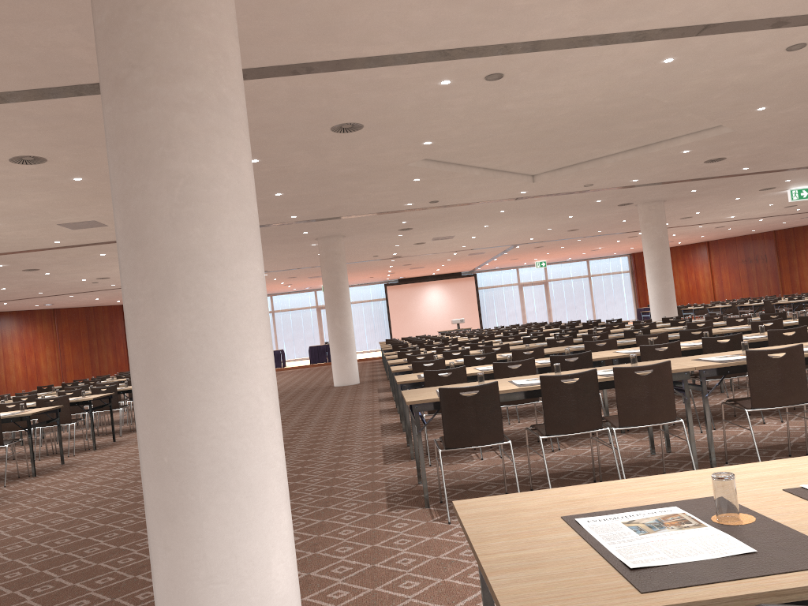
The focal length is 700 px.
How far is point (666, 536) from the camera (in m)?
1.707
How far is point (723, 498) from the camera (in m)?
1.735
